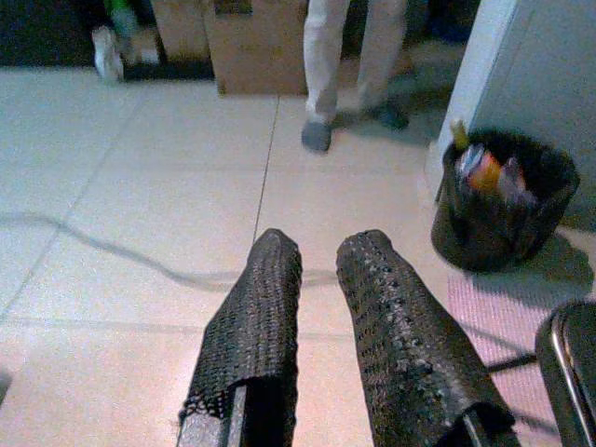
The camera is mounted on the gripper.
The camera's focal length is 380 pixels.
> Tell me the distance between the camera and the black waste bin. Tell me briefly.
The black waste bin sits about 77.3 centimetres away.
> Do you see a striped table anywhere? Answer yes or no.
no
